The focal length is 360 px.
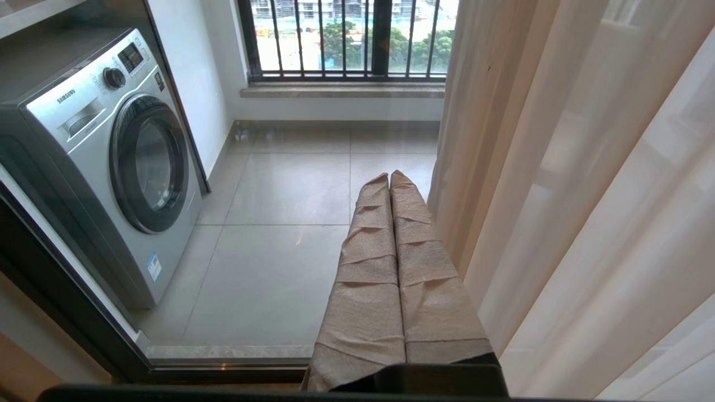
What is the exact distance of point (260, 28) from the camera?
1870 millimetres

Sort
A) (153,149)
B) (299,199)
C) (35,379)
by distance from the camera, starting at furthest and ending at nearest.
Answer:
(299,199) > (153,149) > (35,379)

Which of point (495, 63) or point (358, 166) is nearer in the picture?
point (495, 63)

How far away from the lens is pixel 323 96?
201.9cm

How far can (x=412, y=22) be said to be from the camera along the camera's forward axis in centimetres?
187.7

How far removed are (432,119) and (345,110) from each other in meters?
0.511

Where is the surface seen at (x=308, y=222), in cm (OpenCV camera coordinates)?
(-24.5, 8.2, 161.8)

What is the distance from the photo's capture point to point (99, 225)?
0.992 m

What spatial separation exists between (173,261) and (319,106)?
1152mm

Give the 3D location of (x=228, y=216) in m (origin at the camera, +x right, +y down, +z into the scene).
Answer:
(-0.613, 0.057, 1.634)

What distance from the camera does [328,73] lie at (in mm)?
2043

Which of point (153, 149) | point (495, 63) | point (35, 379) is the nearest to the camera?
point (495, 63)

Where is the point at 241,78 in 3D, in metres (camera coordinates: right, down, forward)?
(-0.663, -0.692, 1.947)

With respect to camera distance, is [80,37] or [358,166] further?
[358,166]

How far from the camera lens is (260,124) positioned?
210.7 centimetres

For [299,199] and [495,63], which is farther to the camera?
[299,199]

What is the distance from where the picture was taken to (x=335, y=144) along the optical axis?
79.31 inches

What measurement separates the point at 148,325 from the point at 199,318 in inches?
6.84

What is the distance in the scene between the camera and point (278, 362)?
1138 mm

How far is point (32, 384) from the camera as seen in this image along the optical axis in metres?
0.865

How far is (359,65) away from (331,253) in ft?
3.697

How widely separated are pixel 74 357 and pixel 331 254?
871 millimetres

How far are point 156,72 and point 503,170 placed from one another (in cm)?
128.9
